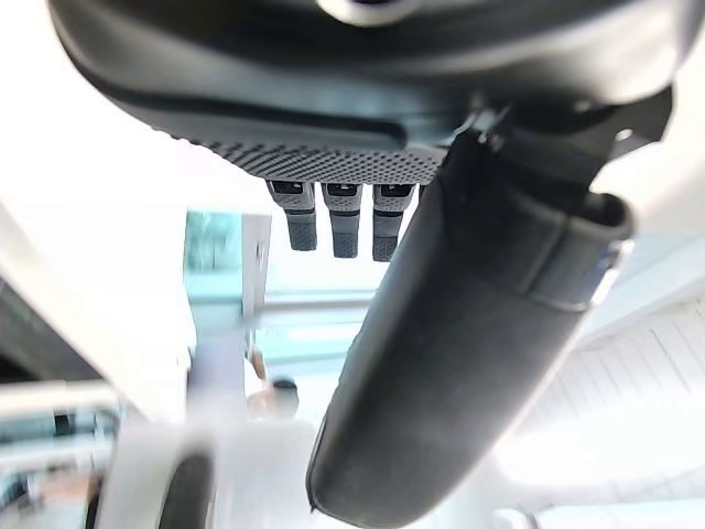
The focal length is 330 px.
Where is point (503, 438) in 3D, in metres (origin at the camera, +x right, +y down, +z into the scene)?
(0.028, 0.033, 0.068)

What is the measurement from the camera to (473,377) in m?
0.06

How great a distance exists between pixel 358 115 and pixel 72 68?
1.389ft

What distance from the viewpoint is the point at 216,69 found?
43 mm

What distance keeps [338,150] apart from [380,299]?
0.03 metres

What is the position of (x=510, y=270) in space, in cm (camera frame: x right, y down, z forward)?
(2.1, -0.1, 4.8)

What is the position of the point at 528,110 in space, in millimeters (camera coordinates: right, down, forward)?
(22, -23, 45)

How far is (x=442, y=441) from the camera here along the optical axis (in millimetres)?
68

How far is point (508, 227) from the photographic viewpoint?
0.05 m

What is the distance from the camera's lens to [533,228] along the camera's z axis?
1.77 inches

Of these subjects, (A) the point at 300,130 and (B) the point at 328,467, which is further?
(B) the point at 328,467

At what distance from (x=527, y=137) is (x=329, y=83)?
0.094 ft

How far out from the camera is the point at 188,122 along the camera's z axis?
0.05m

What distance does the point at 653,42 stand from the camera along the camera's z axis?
3.6 cm

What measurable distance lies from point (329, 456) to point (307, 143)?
78 millimetres

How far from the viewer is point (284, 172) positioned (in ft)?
0.30

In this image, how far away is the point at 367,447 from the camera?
0.08 m

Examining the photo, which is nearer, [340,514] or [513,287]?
[513,287]

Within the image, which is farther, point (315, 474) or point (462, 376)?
point (315, 474)

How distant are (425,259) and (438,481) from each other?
5.8 cm
